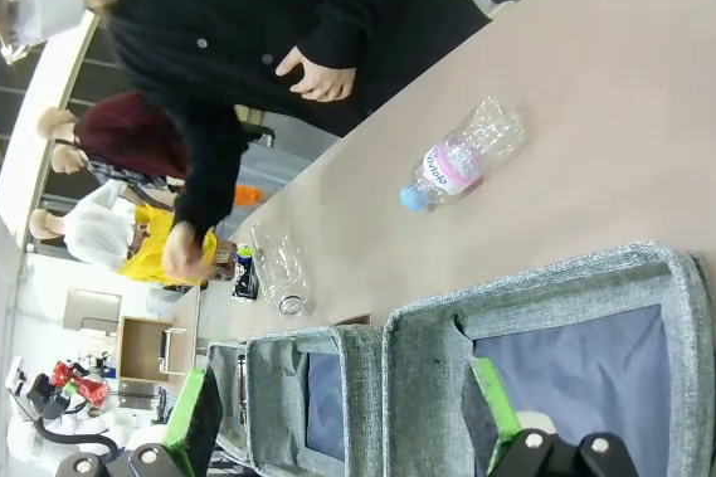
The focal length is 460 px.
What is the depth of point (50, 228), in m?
2.263
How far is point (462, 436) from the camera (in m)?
0.424
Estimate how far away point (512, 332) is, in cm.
39.3
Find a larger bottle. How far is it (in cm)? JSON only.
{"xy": [491, 135], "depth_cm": 41.8}
